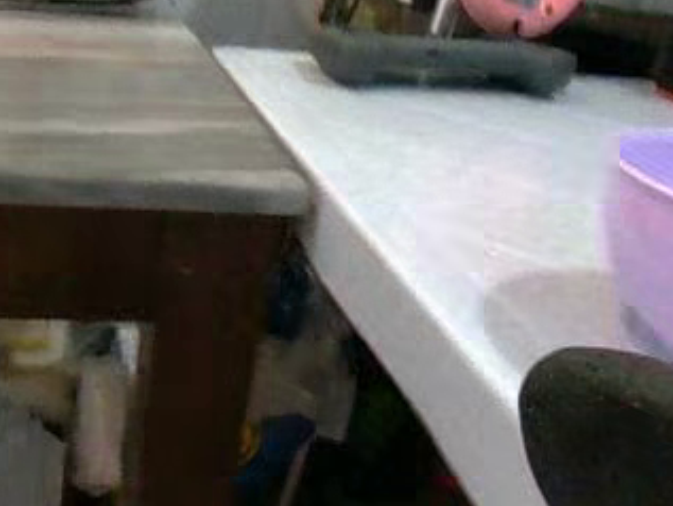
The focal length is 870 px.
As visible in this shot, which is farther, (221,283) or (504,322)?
(221,283)

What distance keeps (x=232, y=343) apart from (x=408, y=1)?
44.1 centimetres

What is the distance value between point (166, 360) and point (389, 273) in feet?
0.562

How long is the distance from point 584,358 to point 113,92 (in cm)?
46.6

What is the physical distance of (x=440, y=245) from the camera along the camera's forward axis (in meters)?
0.385

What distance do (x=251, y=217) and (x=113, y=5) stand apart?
0.419m

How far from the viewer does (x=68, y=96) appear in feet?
1.639

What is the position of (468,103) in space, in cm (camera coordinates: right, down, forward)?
(9.5, -11.0, 66.4)

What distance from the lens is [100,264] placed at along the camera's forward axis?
434 mm

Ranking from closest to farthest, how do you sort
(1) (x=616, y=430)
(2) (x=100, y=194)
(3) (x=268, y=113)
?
(1) (x=616, y=430), (2) (x=100, y=194), (3) (x=268, y=113)

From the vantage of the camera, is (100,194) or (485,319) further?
(100,194)

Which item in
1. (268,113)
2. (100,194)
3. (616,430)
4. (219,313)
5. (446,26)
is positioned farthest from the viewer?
(446,26)

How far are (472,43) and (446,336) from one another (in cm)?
42.3

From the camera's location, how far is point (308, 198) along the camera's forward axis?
0.451 m

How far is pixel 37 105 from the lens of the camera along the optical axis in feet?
1.562

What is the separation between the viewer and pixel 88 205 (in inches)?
15.71

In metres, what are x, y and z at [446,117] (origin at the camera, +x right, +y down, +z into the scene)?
(0.074, -0.091, 0.612)

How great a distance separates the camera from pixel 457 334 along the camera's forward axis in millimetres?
309

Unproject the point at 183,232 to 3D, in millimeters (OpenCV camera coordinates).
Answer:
(-77, -10, 434)

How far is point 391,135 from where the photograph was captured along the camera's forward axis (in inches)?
21.56

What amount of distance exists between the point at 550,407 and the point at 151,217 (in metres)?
0.344

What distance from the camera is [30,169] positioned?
38.8 centimetres

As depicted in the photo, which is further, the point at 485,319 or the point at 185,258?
the point at 185,258
